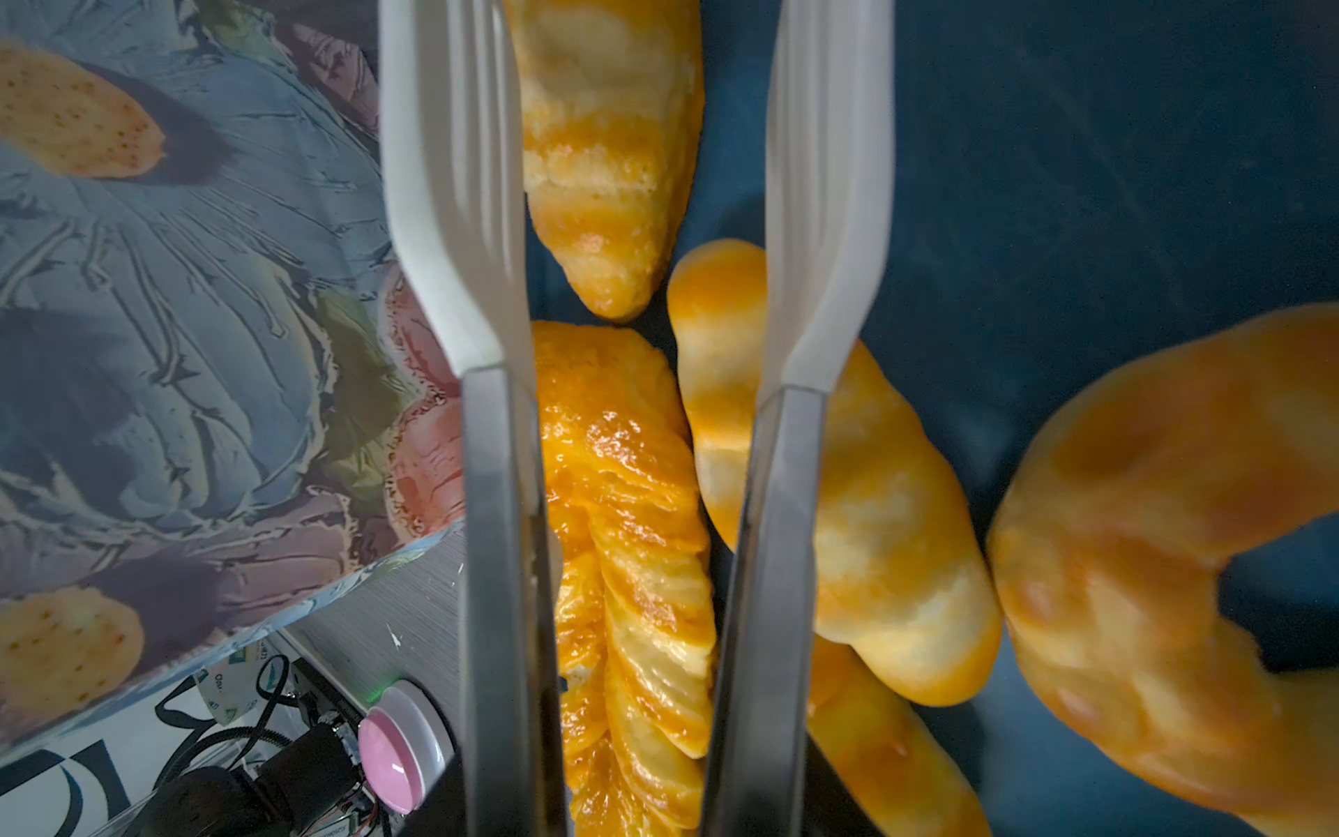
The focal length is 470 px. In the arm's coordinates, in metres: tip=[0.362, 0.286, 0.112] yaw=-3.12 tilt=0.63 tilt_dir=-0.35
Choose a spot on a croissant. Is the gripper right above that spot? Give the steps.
Croissant: pixel (607, 56)
Going straight down, the gripper lands at: (769, 526)
Offset right in the image ≈ -0.034 m
Offset up in the image ≈ 0.125 m
Image right, in the arm's axes = (cos(yaw), sin(yaw)) = (cos(-3.12), sin(-3.12)) = (-1.000, -0.022)
Image up, in the arm's axes = (-sin(yaw), cos(yaw)) = (0.022, -1.000)
Move = offset right × image right + offset up × image up = -0.034 × (-1.000, -0.022) + 0.125 × (0.022, -1.000) = (0.037, -0.124) m
New position = tip + move = (0.362, 0.286) + (0.037, -0.124) = (0.399, 0.162) m
Distance to move = √(0.037² + (-0.124)²) = 0.129 m
Lined up (within 0.02 m)? 0.129 ≥ 0.02, so no
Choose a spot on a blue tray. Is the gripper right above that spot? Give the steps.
Blue tray: pixel (1118, 207)
Going straight down, the gripper lands at: (769, 526)
Offset right in the image ≈ 0.070 m
Offset up in the image ≈ 0.089 m
Image right, in the arm's axes = (cos(yaw), sin(yaw)) = (cos(-3.12), sin(-3.12)) = (-1.000, -0.022)
Image up, in the arm's axes = (-sin(yaw), cos(yaw)) = (0.022, -1.000)
Move = offset right × image right + offset up × image up = 0.070 × (-1.000, -0.022) + 0.089 × (0.022, -1.000) = (-0.068, -0.091) m
New position = tip + move = (0.362, 0.286) + (-0.068, -0.091) = (0.294, 0.195) m
Distance to move = √((-0.068)² + (-0.091)²) = 0.114 m
Lined up (within 0.02 m)? 0.114 ≥ 0.02, so no
